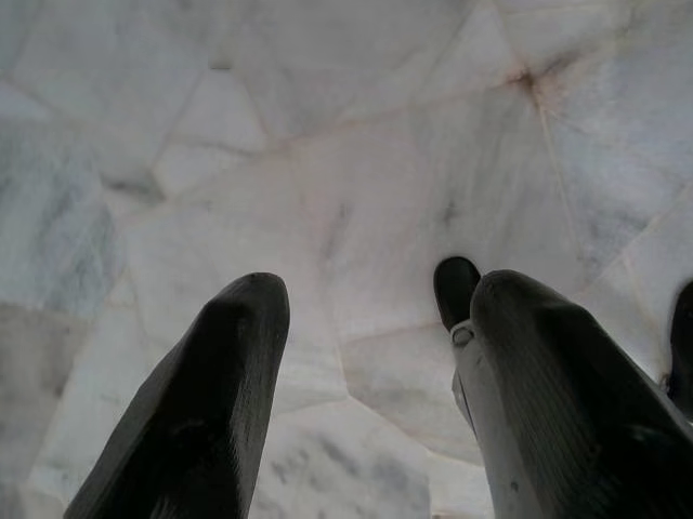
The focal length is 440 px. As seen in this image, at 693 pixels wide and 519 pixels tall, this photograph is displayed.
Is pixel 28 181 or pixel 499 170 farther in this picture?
pixel 28 181

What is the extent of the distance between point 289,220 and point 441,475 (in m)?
0.47

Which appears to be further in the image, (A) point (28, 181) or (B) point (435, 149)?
(A) point (28, 181)

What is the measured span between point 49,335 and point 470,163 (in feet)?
2.65

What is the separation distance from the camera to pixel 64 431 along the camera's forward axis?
825mm

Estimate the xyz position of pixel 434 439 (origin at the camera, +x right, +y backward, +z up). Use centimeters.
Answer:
(13.2, -69.2, -28.0)

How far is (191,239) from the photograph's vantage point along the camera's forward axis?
745 millimetres

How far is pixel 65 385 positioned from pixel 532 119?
0.93m

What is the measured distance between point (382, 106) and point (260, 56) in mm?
217

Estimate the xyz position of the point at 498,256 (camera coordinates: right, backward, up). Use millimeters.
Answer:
(222, -661, 7)

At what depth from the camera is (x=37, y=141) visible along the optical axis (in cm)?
82.6

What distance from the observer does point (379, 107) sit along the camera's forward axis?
0.68 metres

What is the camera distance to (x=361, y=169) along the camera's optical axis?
688mm

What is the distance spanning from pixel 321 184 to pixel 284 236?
103mm

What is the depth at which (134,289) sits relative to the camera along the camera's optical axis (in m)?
0.77

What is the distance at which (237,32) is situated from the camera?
0.72 meters

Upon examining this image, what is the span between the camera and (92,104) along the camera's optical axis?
2.653 ft

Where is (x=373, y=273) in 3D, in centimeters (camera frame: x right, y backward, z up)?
(3.5, -69.5, -1.8)

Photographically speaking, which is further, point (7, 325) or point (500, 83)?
point (7, 325)

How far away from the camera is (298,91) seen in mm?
698

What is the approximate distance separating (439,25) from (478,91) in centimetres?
11.6
